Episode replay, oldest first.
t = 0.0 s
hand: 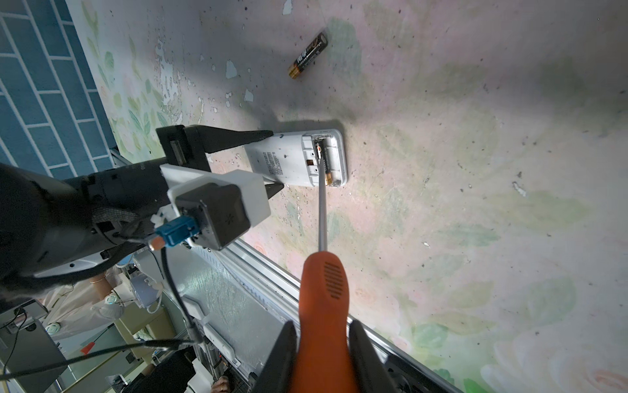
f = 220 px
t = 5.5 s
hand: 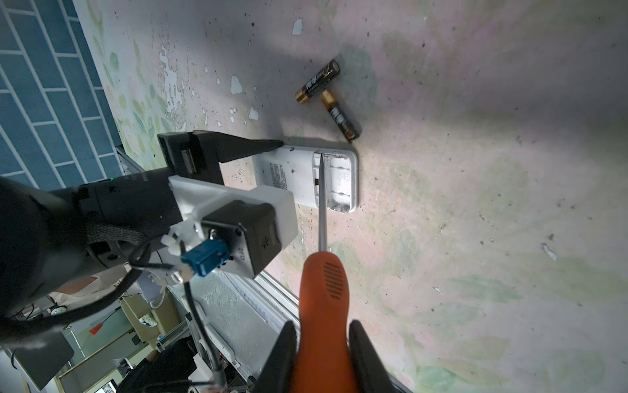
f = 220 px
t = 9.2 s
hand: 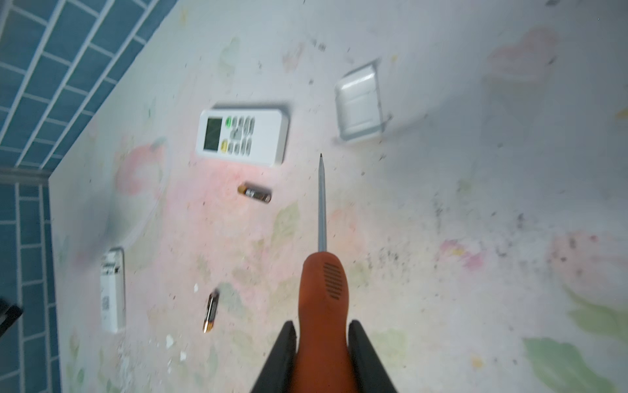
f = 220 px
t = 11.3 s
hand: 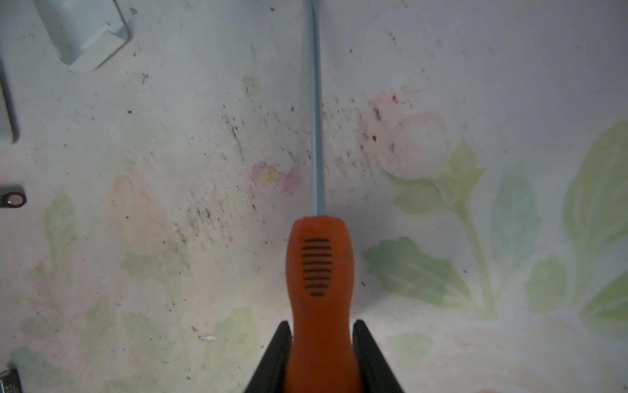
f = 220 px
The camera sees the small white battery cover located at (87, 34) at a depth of 12.5 cm.
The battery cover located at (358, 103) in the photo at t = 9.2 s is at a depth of 19.9 cm.
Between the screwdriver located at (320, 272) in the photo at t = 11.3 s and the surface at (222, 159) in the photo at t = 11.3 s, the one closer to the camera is the screwdriver located at (320, 272) in the photo at t = 11.3 s.
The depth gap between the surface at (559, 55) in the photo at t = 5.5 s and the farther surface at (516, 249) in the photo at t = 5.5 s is 3.9 cm.
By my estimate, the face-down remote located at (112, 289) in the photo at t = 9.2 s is 38.1 cm from the camera.
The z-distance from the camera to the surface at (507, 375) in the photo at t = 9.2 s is 14.5 cm.
